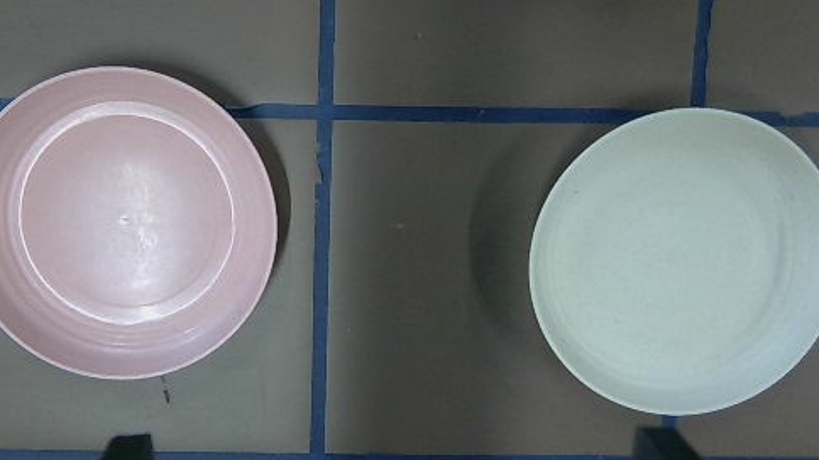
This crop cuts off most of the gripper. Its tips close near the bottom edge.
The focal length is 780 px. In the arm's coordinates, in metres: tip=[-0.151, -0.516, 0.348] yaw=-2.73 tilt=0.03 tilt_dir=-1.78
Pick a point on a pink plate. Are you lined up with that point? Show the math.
Pink plate: pixel (117, 224)
Spot straight below the gripper: (341, 206)
Gap right in the image ≈ -0.147 m
Gap up in the image ≈ -0.008 m
Image right, in the arm's axes = (cos(yaw), sin(yaw)) = (cos(-2.73), sin(-2.73)) = (-0.916, -0.400)
Image up, in the arm's axes = (-sin(yaw), cos(yaw)) = (0.400, -0.916)
Move = gap right × image right + gap up × image up = -0.147 × (-0.916, -0.400) + (-0.008) × (0.400, -0.916) = (0.131, 0.066) m
Target = tip + move = (-0.151, -0.516) + (0.131, 0.066) = (-0.020, -0.450) m
Distance to move = √(0.131² + 0.066²) = 0.147 m
Lined up (within 0.02 m)? 0.147 ≥ 0.02, so no
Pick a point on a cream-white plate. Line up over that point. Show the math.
Cream-white plate: pixel (686, 249)
Spot straight below the gripper: (341, 206)
Gap right in the image ≈ 0.226 m
Gap up in the image ≈ -0.031 m
Image right, in the arm's axes = (cos(yaw), sin(yaw)) = (cos(-2.73), sin(-2.73)) = (-0.916, -0.400)
Image up, in the arm's axes = (-sin(yaw), cos(yaw)) = (0.400, -0.916)
Move = gap right × image right + gap up × image up = 0.226 × (-0.916, -0.400) + (-0.031) × (0.400, -0.916) = (-0.219, -0.062) m
Target = tip + move = (-0.151, -0.516) + (-0.219, -0.062) = (-0.370, -0.578) m
Distance to move = √((-0.219)² + (-0.062)²) = 0.228 m
Lined up to begin with (within 0.02 m)? 0.228 ≥ 0.02, so no
